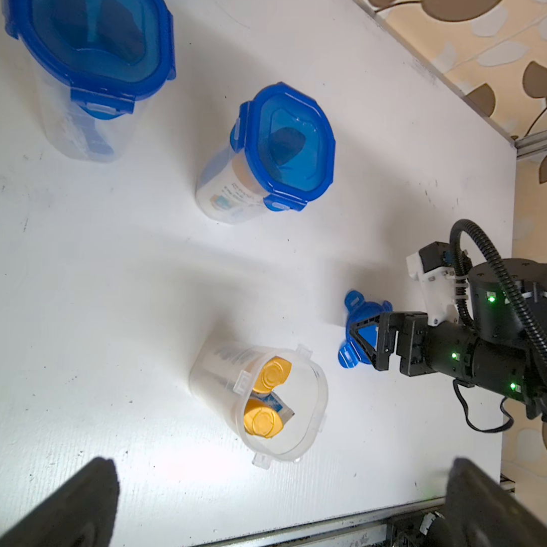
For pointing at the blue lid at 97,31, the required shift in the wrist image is up.
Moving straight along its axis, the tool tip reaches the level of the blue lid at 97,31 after 0.205 m.
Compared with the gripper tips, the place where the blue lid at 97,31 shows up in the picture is higher.
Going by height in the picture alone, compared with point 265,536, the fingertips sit higher.
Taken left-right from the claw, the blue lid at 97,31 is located 0.121 m to the left.
